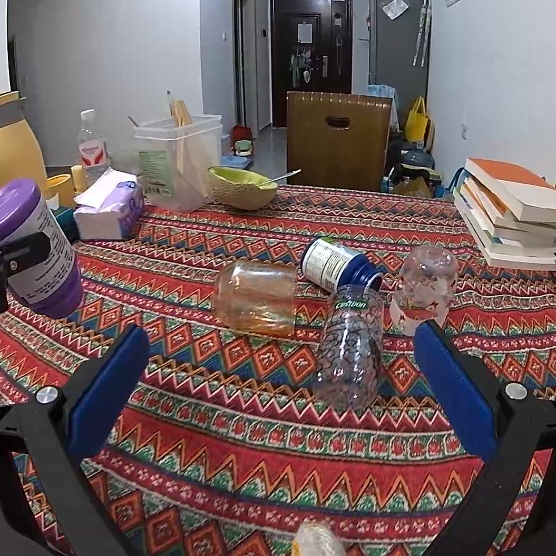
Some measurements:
If the arm was aimed at the blue-capped bottle @ column 337, row 264 but stopped at the thermos, on which side of its target did it miss, right or left? -> left
If the arm on the image's right takes whichever of the two is further right, which does it take, the thermos or the blue-capped bottle @ column 337, row 264? -> the blue-capped bottle
Trimming the picture strip by strip from its top, does the thermos survive longer than the amber jar? -> no
